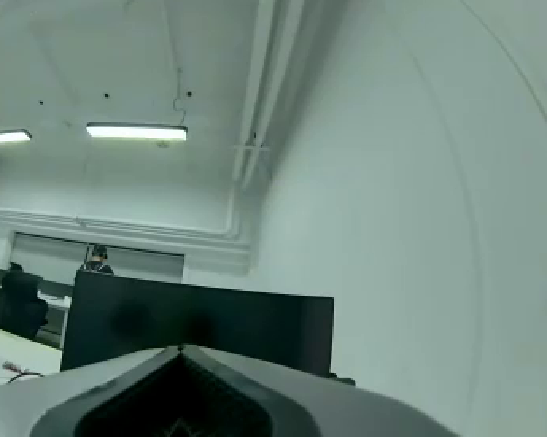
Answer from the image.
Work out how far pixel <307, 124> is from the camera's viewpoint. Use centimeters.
approximately 208.1cm
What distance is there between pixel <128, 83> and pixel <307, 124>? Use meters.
approximately 2.118m
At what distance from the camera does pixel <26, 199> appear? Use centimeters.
approximately 289.9cm
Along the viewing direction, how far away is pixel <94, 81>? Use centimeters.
approximately 217.2cm
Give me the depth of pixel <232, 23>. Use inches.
approximately 75.8in
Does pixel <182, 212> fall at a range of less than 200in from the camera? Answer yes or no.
yes
